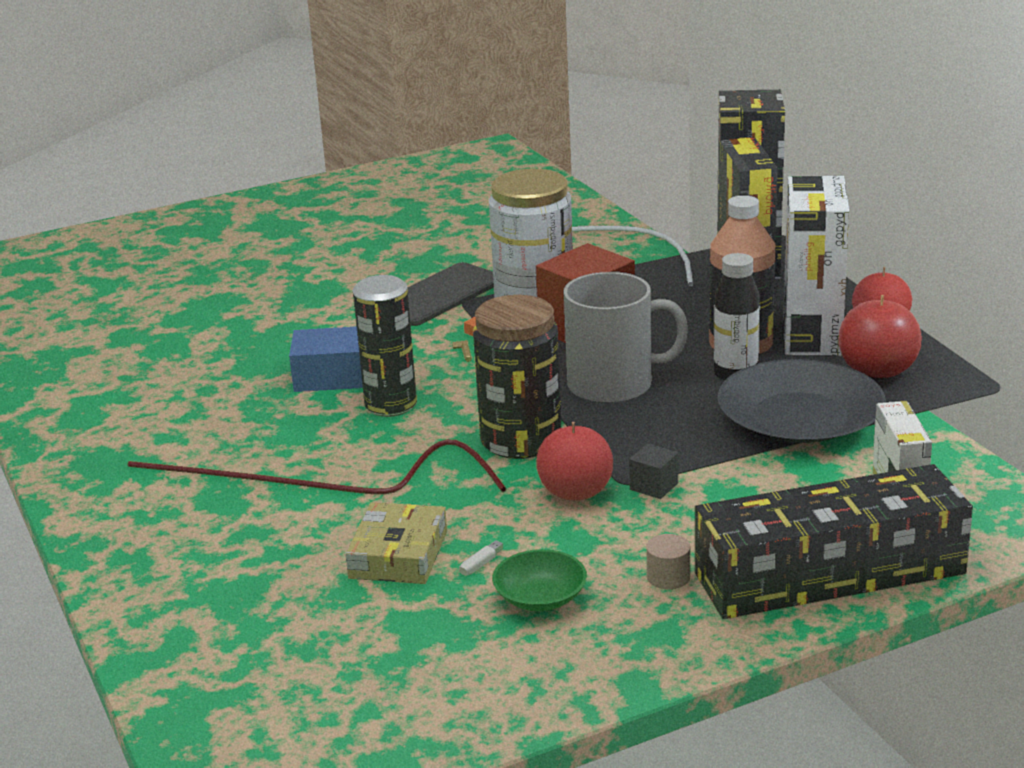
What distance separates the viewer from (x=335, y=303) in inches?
74.86

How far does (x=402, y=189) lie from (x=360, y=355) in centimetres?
60.5

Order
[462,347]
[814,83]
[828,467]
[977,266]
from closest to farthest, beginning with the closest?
[828,467] < [462,347] < [977,266] < [814,83]

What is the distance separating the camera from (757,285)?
5.577 ft

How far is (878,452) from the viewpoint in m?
1.485

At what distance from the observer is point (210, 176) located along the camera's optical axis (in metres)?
4.635

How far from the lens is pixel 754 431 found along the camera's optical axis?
1.598m

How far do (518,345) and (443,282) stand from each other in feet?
1.371

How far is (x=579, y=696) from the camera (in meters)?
1.264

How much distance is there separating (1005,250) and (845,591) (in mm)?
724

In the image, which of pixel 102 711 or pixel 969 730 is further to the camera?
pixel 102 711

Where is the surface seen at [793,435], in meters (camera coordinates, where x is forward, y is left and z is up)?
(1.580, -0.266, -0.049)

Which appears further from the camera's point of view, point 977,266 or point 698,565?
point 977,266

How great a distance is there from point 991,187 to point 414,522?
2.860 ft

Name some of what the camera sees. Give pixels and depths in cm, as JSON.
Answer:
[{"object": "box", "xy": [831, 540], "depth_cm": 132.8}, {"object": "plate", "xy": [801, 399], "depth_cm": 164.0}]

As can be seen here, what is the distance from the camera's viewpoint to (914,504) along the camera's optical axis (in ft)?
4.433

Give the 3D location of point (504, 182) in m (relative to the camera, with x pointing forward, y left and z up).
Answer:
(1.815, 0.008, 0.219)

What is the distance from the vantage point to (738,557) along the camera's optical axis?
1.314 meters
